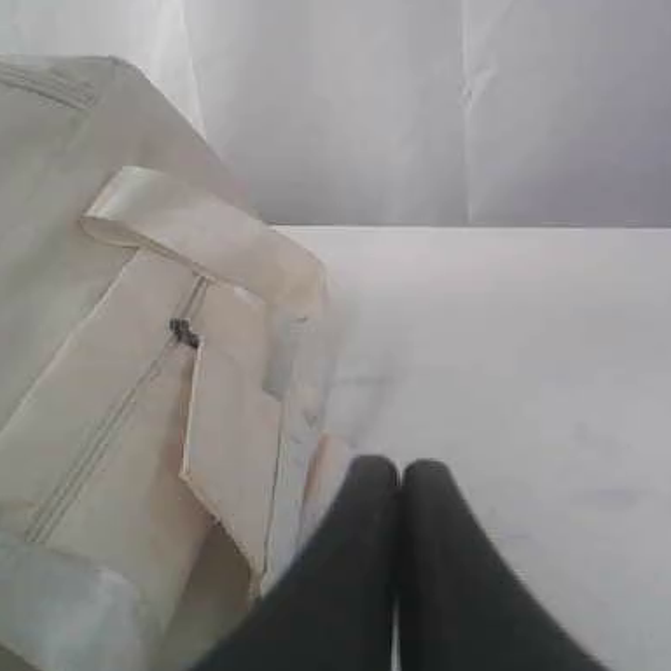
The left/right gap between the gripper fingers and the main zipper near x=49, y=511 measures 12.3 centimetres left.
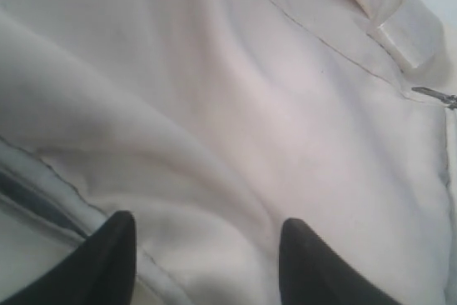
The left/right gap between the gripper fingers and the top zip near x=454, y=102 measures 15.2 centimetres right.
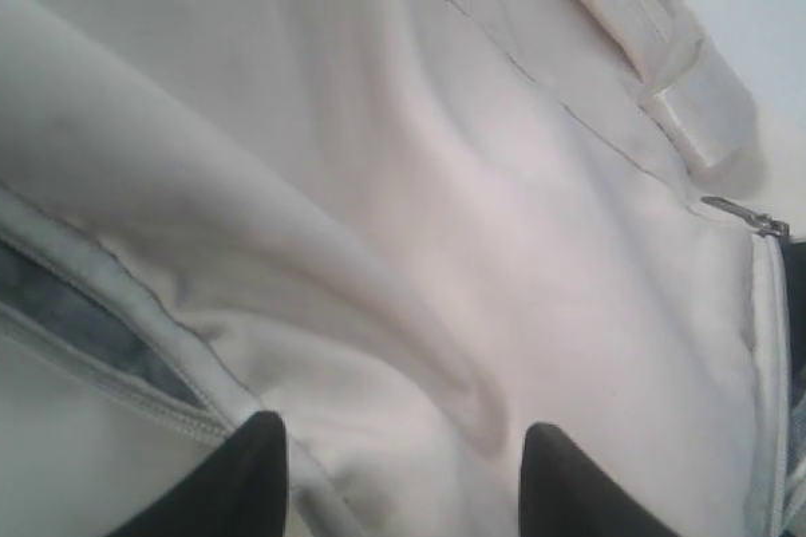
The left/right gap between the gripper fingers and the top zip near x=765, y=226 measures 13.9 centimetres right.
